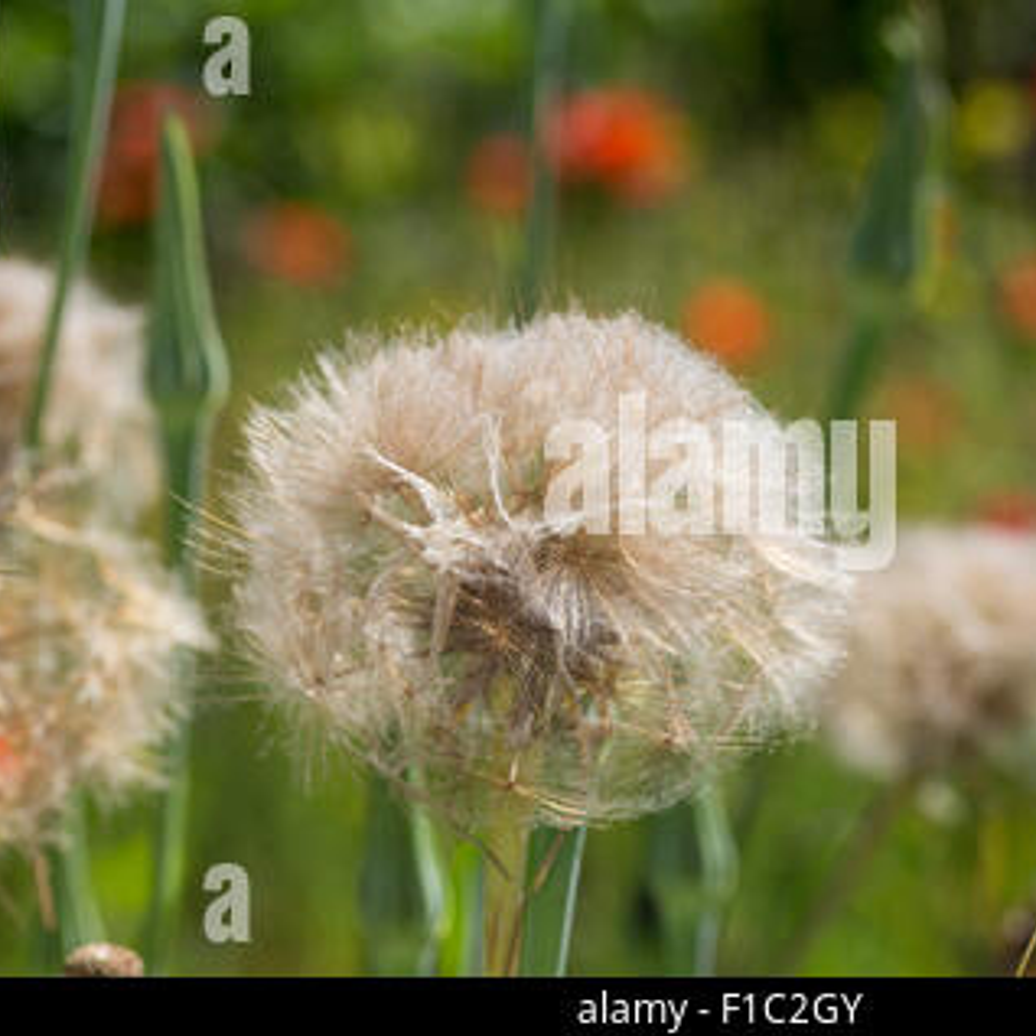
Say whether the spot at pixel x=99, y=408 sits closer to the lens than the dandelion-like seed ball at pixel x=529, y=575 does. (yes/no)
no
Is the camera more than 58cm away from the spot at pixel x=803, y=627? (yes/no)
no
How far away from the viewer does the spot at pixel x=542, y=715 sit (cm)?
40.1cm
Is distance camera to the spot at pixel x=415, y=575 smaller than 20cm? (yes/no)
no
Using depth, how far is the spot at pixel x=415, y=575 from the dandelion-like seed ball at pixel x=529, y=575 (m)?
0.017m
